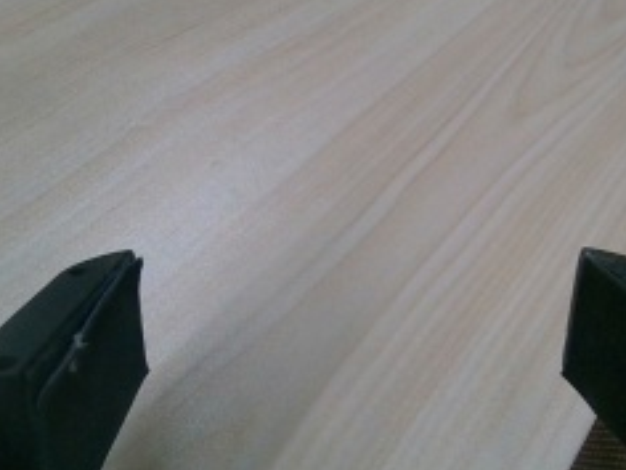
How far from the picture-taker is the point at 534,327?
16.6 cm

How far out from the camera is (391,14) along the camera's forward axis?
0.209 metres

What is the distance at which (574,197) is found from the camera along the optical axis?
0.193 metres

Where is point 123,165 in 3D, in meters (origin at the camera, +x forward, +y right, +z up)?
(0.153, -0.051, 0.018)

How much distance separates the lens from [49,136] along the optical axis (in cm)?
15.1

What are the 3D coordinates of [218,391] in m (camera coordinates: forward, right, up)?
(0.134, -0.022, -0.037)

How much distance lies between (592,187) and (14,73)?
0.184 m

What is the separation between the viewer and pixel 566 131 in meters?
0.207

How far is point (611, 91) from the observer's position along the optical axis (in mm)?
224

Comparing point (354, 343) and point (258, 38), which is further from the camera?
point (258, 38)

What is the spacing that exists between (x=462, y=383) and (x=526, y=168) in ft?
0.263

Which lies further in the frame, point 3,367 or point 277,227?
point 277,227

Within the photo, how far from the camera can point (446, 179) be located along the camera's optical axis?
0.596ft

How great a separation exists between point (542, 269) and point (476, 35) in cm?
9.4

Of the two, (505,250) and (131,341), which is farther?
(505,250)

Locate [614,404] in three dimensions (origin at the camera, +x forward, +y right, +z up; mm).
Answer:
(86, 45, -25)

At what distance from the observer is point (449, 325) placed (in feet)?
0.522

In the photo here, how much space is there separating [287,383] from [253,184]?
56 millimetres

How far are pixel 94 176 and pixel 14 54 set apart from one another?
4.5 cm

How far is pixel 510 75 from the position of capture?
212mm

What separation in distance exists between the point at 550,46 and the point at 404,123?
8.3 centimetres

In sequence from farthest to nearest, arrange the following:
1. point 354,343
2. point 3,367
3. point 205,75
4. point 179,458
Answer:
point 205,75 > point 354,343 > point 179,458 > point 3,367

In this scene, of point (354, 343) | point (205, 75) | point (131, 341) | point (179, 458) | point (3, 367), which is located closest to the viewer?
point (3, 367)
